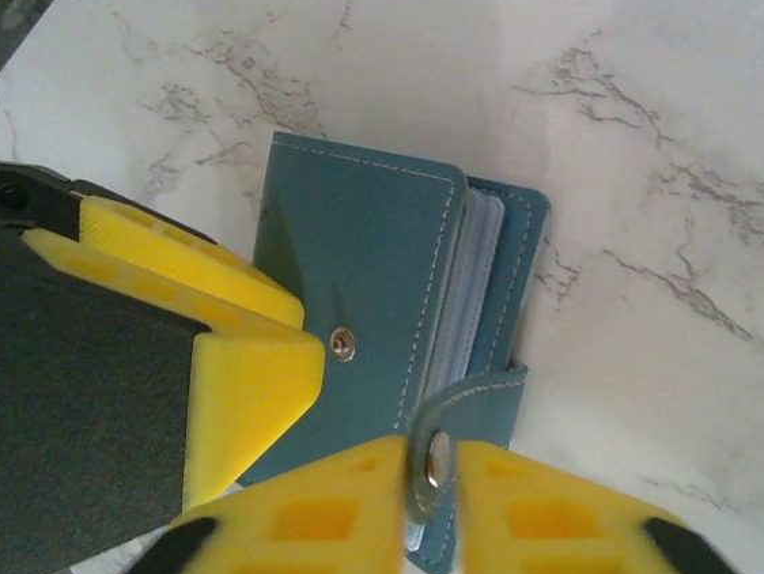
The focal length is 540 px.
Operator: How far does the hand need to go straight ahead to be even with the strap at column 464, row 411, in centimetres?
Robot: Only counting the approach direction, the strap at column 464, row 411 is forward of the fingertip plane by 1.9 centimetres.
